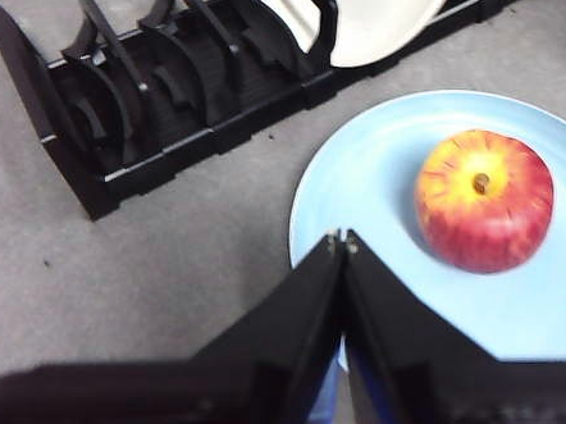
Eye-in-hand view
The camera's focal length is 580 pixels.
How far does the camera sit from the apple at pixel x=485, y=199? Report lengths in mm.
286
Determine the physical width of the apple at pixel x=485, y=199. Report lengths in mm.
68
